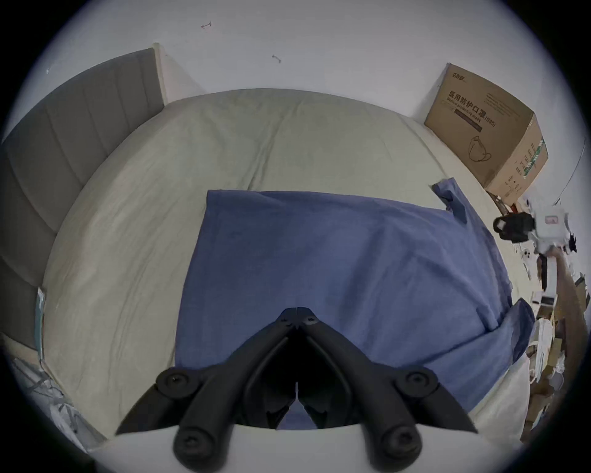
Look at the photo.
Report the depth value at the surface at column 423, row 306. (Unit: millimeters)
167 millimeters.

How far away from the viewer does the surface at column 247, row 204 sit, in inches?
9 inches.

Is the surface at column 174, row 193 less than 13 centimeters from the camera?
No.

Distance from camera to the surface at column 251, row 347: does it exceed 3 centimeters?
Yes.

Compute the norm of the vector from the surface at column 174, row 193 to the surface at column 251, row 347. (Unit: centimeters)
26 centimeters.

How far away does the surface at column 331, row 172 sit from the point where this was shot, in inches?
11 inches.

